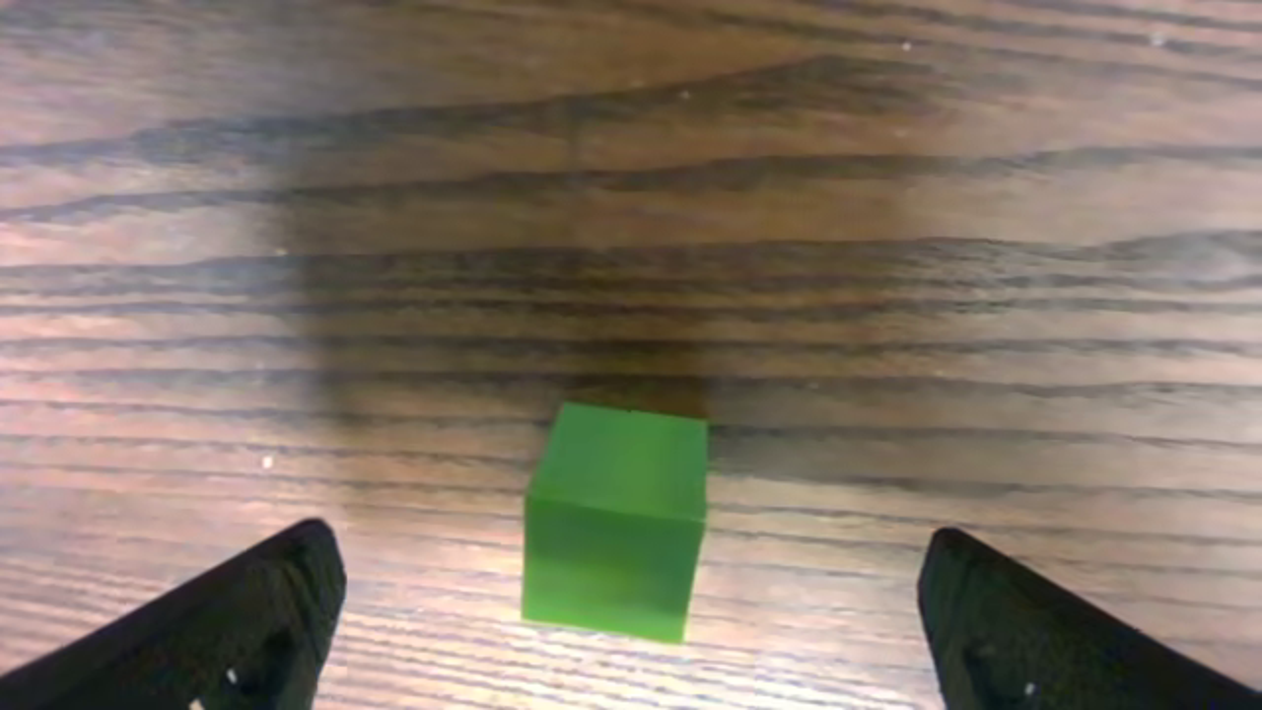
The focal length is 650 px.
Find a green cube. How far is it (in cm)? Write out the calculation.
Pixel: (616, 496)
Edge pixels: (599, 630), (629, 411)
Size in pixels = sqrt((629 - 599)^2 + (630 - 411)^2) = 221 px
True size ≈ 3.5 cm
Distance = focal length * true size / size in pixels = 650 * 3.5 / 221 = 10.3 cm
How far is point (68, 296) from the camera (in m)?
0.12
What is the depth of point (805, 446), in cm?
11.3
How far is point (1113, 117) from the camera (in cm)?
8.5
